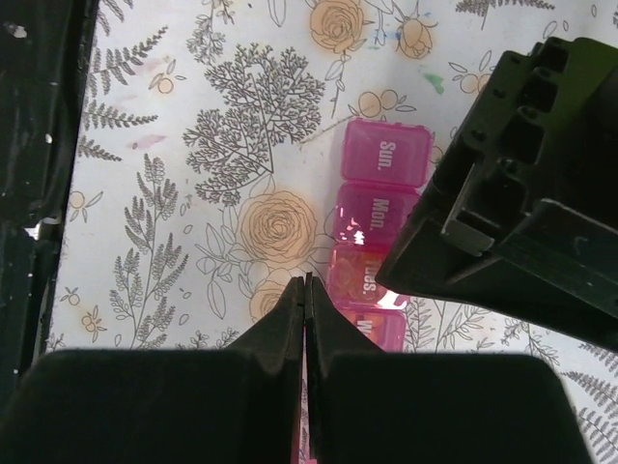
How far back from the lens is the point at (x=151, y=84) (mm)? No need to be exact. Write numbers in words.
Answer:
one hundred eighty-six millimetres
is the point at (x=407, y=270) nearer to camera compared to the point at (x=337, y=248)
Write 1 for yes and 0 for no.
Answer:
1
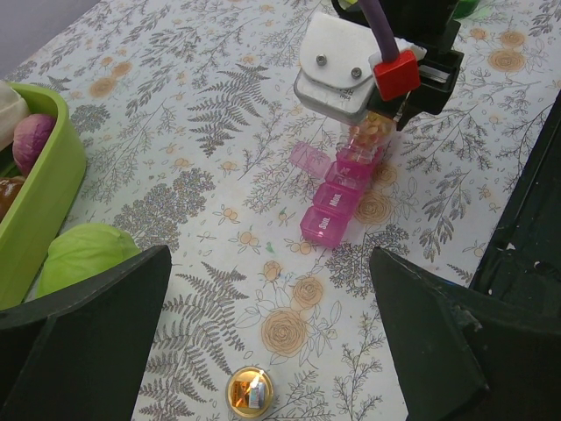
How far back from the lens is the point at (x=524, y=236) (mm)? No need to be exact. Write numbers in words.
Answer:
three hundred nine millimetres
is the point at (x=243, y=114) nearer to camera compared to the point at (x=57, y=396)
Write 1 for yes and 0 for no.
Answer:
0
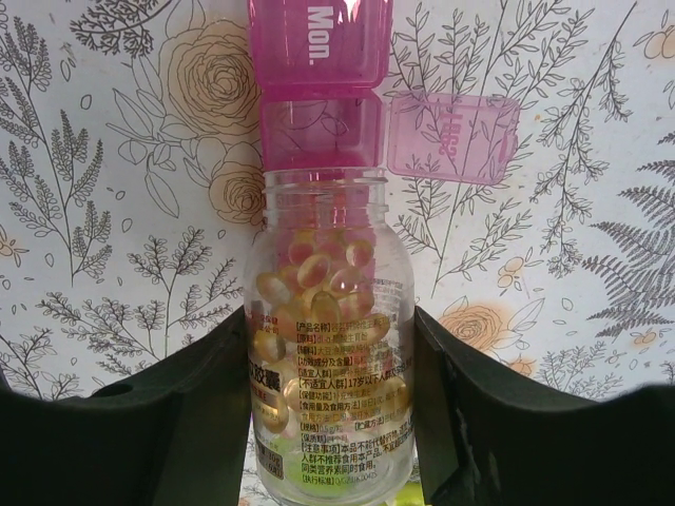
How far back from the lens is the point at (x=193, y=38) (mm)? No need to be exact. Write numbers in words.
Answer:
one hundred thirty millimetres
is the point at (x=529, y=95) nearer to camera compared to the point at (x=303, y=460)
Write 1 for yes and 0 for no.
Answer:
0
